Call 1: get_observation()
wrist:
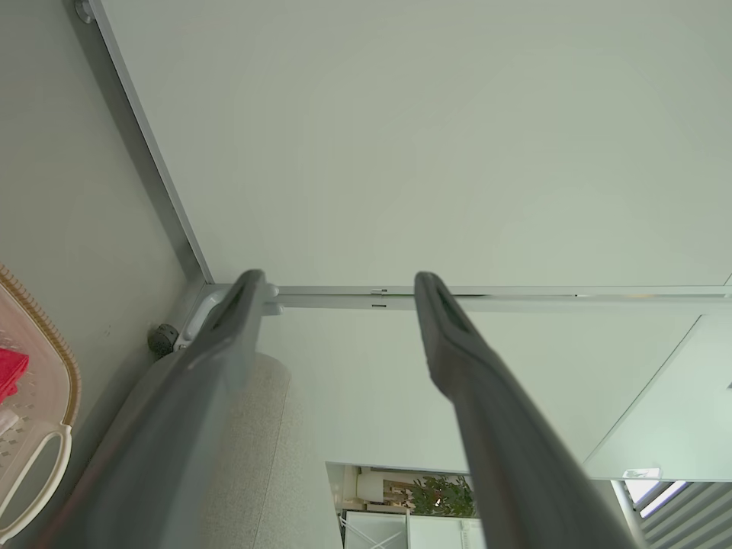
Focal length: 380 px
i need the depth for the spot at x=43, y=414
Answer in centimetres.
Roughly 37.7 cm.

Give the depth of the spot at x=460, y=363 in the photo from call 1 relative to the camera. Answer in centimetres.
Roughly 7.8 cm.

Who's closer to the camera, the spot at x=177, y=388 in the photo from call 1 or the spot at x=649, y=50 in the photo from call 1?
The spot at x=177, y=388 in the photo from call 1.

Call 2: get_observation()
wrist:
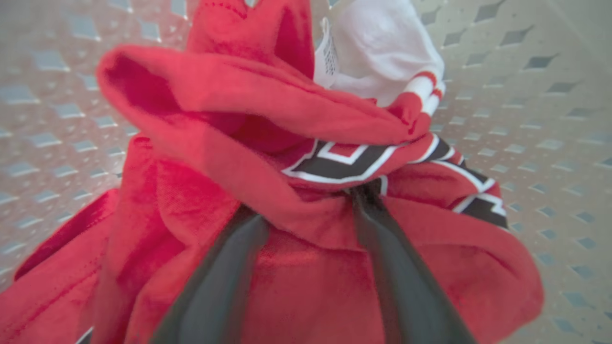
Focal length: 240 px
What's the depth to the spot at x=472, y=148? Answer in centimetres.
Roughly 12.6 cm.

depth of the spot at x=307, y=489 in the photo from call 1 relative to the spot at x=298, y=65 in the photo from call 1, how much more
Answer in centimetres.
Roughly 8.8 cm.

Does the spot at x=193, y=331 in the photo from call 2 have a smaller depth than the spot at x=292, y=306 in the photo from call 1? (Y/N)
Y.

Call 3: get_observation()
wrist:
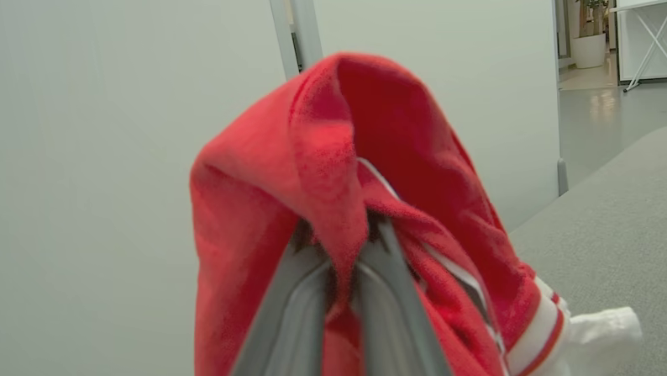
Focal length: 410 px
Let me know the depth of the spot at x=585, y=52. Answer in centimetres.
Roughly 453.2 cm.

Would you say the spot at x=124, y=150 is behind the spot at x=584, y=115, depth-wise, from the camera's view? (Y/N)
N.

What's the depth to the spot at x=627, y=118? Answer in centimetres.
Roughly 275.5 cm.

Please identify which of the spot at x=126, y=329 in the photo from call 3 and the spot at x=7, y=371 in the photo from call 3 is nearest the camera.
The spot at x=7, y=371 in the photo from call 3.

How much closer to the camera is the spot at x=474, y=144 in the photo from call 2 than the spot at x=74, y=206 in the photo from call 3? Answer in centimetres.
37.0 cm.

